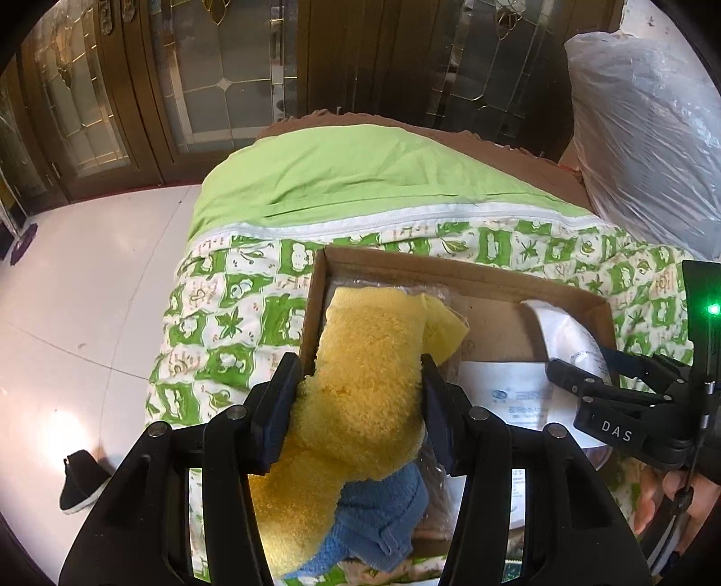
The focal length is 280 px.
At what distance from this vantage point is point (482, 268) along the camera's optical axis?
19.3 centimetres

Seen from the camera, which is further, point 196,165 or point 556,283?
point 196,165

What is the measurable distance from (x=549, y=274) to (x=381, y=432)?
0.26 meters

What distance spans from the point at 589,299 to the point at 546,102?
0.88 m

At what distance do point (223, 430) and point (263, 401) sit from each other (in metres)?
0.02

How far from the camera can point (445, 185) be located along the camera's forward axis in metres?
0.25

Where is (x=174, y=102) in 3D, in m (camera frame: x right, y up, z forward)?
(-0.677, 0.720, 0.673)

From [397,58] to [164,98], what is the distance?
842 mm

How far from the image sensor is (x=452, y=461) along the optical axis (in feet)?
0.21

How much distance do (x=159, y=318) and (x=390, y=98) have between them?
99.3 centimetres

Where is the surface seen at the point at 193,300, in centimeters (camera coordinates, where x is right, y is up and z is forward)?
(-14.8, -0.4, 22.3)

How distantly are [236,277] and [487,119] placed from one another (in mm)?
964

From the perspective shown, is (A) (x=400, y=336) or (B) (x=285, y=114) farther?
(B) (x=285, y=114)

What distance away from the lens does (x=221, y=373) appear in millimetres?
185

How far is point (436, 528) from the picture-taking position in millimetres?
132

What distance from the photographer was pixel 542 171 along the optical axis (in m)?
0.42

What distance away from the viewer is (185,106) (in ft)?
2.31

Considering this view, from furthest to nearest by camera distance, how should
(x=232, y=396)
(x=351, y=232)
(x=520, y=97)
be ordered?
(x=520, y=97)
(x=351, y=232)
(x=232, y=396)

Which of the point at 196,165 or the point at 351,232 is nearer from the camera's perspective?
the point at 351,232

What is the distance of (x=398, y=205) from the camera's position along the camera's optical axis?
9.84 inches

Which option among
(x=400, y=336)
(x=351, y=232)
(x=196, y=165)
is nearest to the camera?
(x=400, y=336)

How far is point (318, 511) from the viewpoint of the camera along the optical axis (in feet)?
0.26

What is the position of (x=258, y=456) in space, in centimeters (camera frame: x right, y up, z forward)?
(-2.7, -4.4, 6.4)
